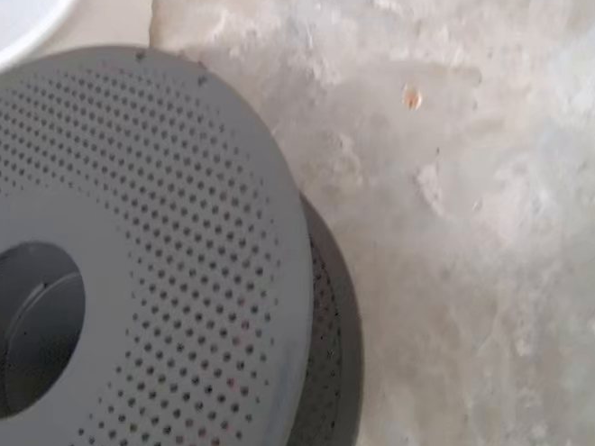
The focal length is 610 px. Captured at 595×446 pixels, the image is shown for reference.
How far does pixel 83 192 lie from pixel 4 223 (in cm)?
3.1

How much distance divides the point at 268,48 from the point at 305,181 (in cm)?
7.3

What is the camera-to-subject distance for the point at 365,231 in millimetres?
236

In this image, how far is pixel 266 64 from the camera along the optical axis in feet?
0.942

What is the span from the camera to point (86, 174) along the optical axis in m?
0.203

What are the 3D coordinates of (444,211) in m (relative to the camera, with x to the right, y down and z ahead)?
(0.055, -0.003, 0.229)

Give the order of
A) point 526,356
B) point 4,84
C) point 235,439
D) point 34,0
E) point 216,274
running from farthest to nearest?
point 34,0, point 4,84, point 526,356, point 216,274, point 235,439

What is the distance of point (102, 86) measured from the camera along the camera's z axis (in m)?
0.218

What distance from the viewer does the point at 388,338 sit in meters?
0.216

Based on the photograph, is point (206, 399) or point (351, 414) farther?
point (351, 414)

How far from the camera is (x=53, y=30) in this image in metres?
0.246

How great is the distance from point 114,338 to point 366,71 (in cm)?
15.4

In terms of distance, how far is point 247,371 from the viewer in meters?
0.157

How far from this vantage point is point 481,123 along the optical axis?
0.239 metres

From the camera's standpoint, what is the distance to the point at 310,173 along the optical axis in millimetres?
255

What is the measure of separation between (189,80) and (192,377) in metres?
0.094

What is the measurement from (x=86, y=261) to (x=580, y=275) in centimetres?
16.2

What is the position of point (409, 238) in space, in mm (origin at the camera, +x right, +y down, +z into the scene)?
(42, 7, 229)

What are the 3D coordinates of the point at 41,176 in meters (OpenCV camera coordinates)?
(-0.089, -0.014, 0.210)

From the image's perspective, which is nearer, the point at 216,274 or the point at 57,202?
the point at 216,274

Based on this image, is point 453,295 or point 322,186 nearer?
point 453,295

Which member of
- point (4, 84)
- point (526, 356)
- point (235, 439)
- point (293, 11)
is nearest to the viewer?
point (235, 439)

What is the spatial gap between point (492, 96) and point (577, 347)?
0.319ft
